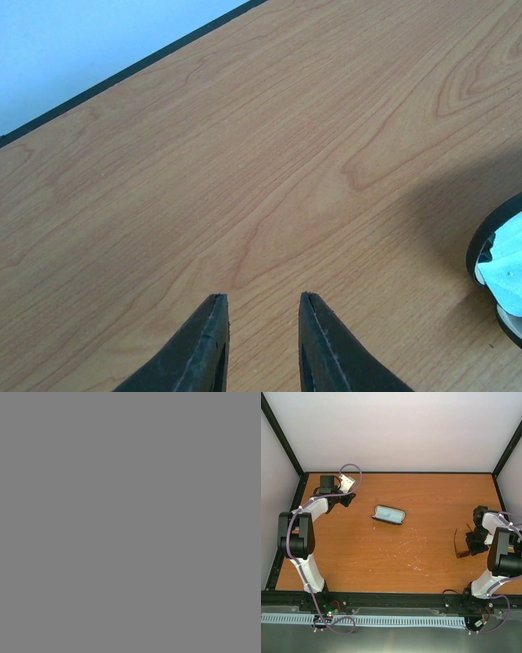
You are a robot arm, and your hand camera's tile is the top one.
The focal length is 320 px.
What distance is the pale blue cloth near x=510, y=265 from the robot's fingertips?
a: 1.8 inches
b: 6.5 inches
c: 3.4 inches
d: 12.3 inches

b: 6.5 inches

